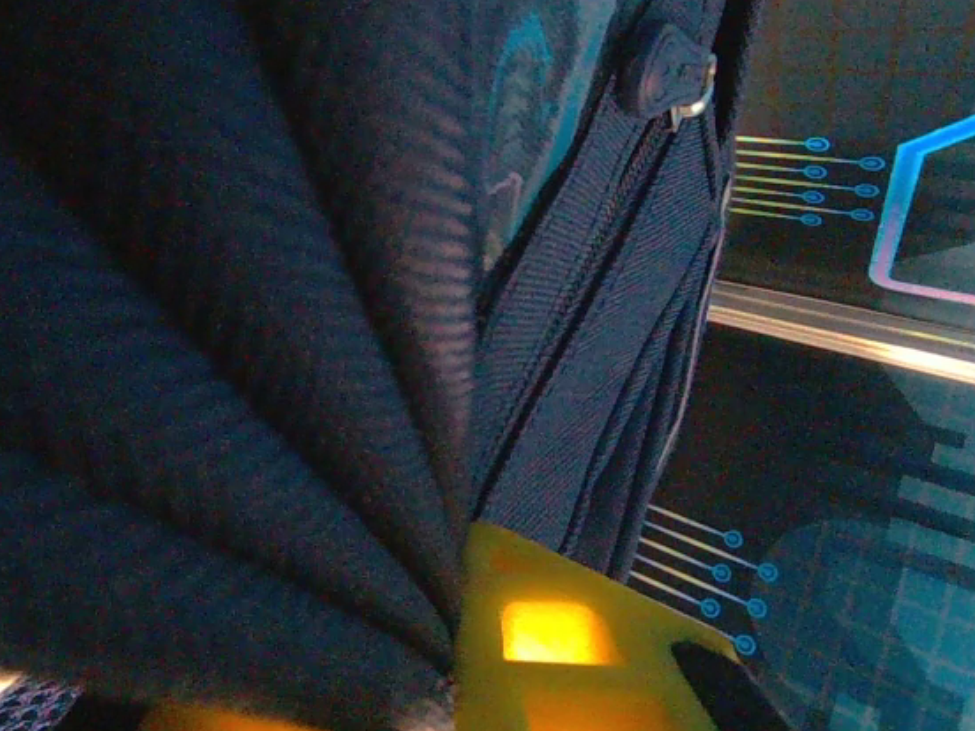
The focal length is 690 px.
How far are you from the large dark navy fabric backpack at (290, 223)? Measure from the fingertips. (in centimeters) Number only.
=> 5.5
